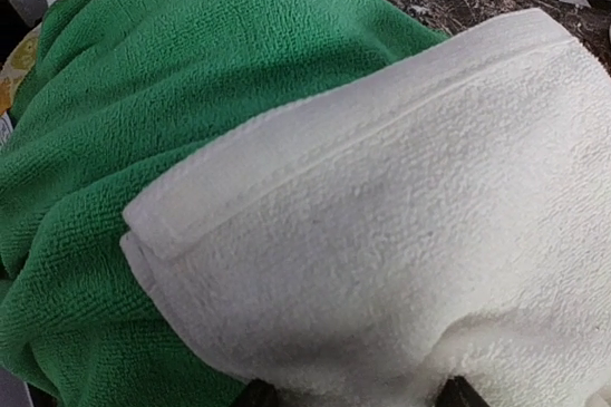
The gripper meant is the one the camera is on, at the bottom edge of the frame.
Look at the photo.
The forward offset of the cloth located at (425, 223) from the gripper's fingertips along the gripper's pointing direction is 1.0 cm.
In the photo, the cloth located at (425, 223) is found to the right of the gripper.
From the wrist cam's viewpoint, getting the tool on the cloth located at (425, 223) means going up.
